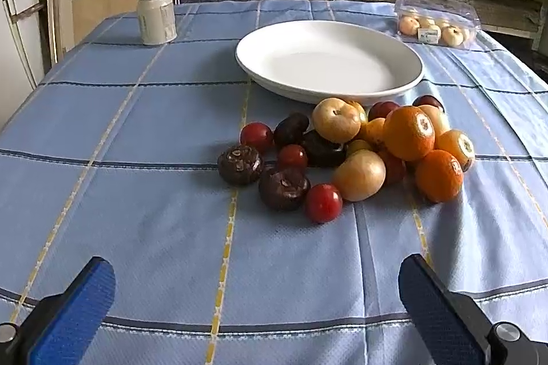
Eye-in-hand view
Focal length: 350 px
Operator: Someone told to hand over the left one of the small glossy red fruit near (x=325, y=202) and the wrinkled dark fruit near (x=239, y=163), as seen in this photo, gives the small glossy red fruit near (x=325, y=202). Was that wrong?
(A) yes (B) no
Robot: (A) yes
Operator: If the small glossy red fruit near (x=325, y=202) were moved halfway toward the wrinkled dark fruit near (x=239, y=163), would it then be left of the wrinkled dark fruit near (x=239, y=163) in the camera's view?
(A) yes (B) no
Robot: (B) no
